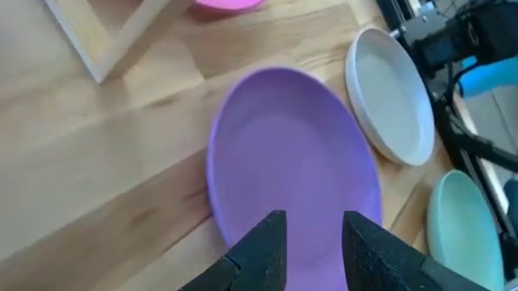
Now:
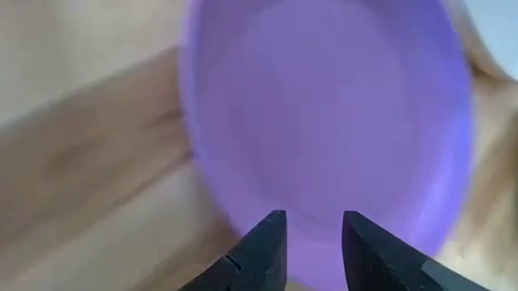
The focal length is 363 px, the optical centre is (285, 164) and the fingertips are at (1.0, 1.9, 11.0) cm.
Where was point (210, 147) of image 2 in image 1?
[221, 212]
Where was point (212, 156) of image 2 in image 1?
[223, 217]
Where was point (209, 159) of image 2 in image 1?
[222, 219]
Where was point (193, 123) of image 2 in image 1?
[216, 196]
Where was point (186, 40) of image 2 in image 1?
[212, 143]
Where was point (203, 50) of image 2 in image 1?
[218, 153]
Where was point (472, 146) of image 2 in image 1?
[381, 208]
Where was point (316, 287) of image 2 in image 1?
out of view
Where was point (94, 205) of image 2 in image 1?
[151, 250]
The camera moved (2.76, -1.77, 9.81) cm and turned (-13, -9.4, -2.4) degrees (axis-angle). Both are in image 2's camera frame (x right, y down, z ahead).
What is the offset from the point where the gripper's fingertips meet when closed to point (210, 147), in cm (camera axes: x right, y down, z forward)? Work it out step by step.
Same point in image 1: (221, 212)
Lens distortion: small
Corrected for the turn = (221, 212) rotated by (13, 9.4, 2.4) degrees = (281, 128)
Parallax in x = 281 - 210 = 71 px
Pixels from centre = 281 - 285 = -4 px
Depth = (focal length * move right - pixels from centre * move ahead) / parallax = (363 * 2.76 - (-4) * 9.81) / 71 = (1001.88 - (-39.24)) / 71 = 1041.12 / 71 = 14.7 cm
Right of the camera = (x - centre x) * depth / focal length = (210 - 285) * 14.7 / 363 = -3.0 cm
Down from the camera = (y - centre y) * depth / focal length = (147 - 164) * 14.7 / 363 = -0.7 cm
From the fingertips = (right, down, depth) - fingertips = (-3.0, -0.7, 14.7) - (1.0, 1.9, 11.0) = (-4.0, -2.6, 3.7) cm
Would the fingertips close on that exact spot? no
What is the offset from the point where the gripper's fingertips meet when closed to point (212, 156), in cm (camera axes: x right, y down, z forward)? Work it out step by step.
Same point in image 1: (223, 217)
Lens distortion: small
Corrected for the turn = (223, 217) rotated by (13, 9.4, 2.4) degrees = (283, 133)
Parallax in x = 283 - 212 = 71 px
Pixels from centre = 283 - 285 = -2 px
Depth = (focal length * move right - pixels from centre * move ahead) / parallax = (363 * 2.76 - (-2) * 9.81) / 71 = (1001.88 - (-19.62)) / 71 = 1021.5 / 71 = 14.4 cm
Right of the camera = (x - centre x) * depth / focal length = (212 - 285) * 14.4 / 363 = -2.9 cm
Down from the camera = (y - centre y) * depth / focal length = (156 - 164) * 14.4 / 363 = -0.3 cm
From the fingertips = (right, down, depth) - fingertips = (-2.9, -0.3, 14.4) - (1.0, 1.9, 11.0) = (-3.9, -2.2, 3.4) cm
Would the fingertips close on that exact spot? no
